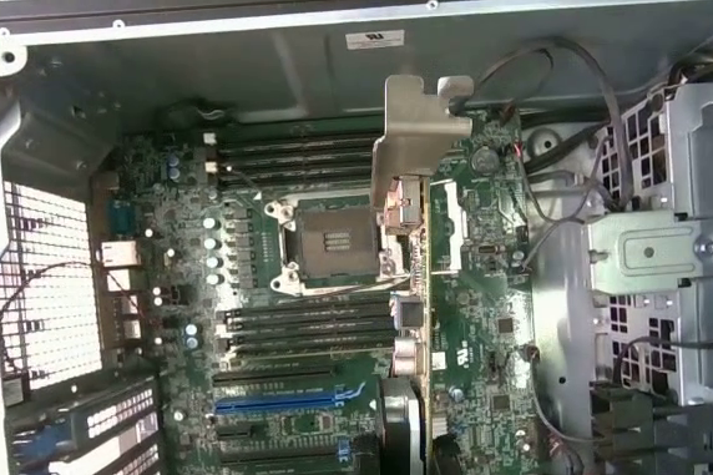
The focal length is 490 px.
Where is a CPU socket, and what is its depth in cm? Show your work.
Position in the image: (318, 241)
Edges: (280, 246), (393, 237)
Apparent size = √((393 - 280)² + (246 - 237)²) = 113 px
Real size ≈ 8.4 cm
Depth = focal length × real size / apparent size = 490 × 8.4 / 113 = 36.4 cm
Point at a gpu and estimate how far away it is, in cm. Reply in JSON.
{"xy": [400, 436], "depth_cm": 14.0}
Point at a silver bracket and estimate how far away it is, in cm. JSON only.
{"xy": [418, 122], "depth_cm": 12.5}
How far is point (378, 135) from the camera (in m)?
0.360
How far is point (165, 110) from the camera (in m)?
0.328
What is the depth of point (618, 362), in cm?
34.0
